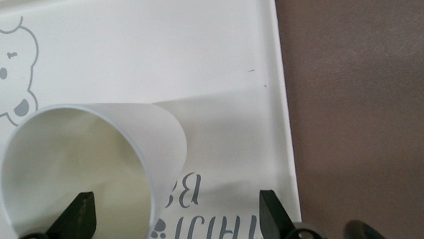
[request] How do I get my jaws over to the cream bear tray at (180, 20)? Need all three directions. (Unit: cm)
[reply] 0.1 cm to the right, 10.6 cm up and 3.8 cm forward, gripper frame.
